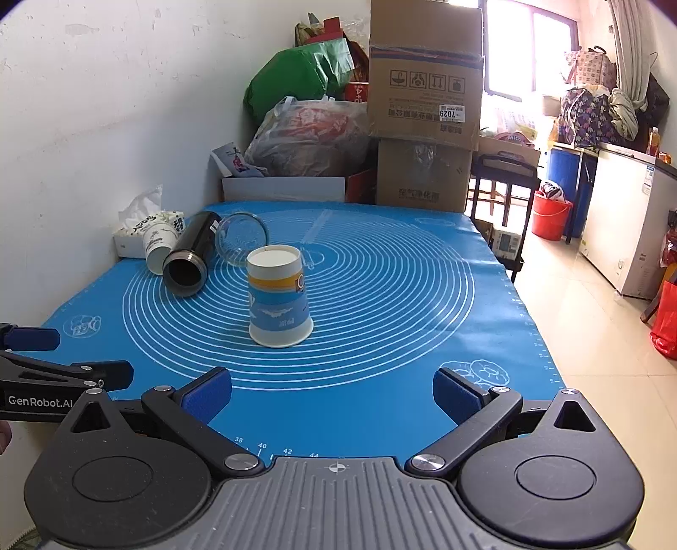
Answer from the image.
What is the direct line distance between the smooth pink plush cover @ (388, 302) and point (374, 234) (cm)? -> I don't see any smooth pink plush cover in this image.
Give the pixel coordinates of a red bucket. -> (550, 213)
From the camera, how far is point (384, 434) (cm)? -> 21.9 cm
